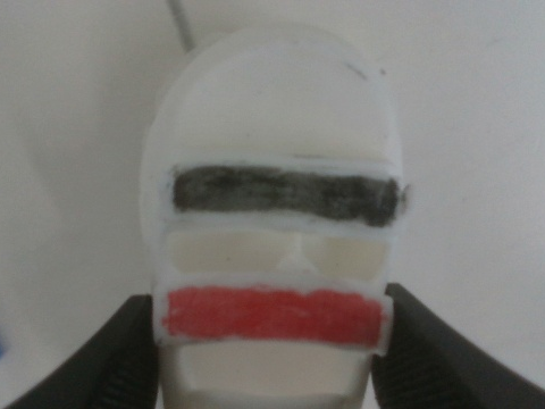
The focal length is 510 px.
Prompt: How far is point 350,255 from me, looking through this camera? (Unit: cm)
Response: 9.4

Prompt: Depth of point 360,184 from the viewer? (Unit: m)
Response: 0.089

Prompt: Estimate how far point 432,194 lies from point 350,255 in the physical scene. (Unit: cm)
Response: 5.2

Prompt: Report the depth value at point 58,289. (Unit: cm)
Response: 13.4

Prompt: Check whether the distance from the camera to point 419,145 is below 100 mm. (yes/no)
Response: no

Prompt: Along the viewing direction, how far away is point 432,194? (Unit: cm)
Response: 13.7

